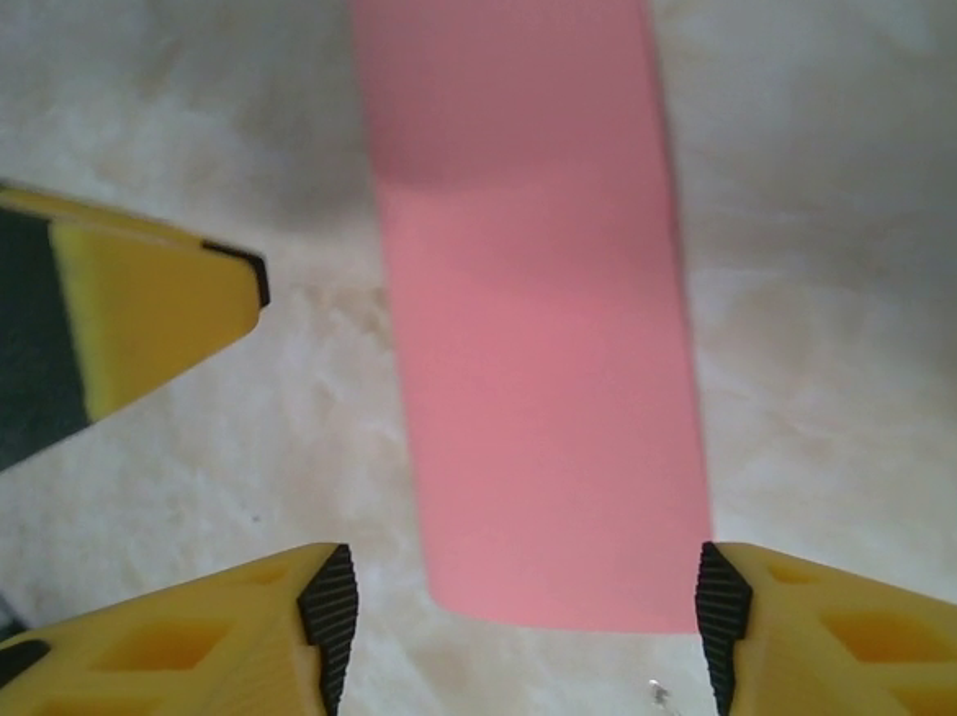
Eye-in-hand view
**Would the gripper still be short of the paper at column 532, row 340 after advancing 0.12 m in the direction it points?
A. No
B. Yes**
A. No

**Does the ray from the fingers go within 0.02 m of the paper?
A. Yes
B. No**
A. Yes

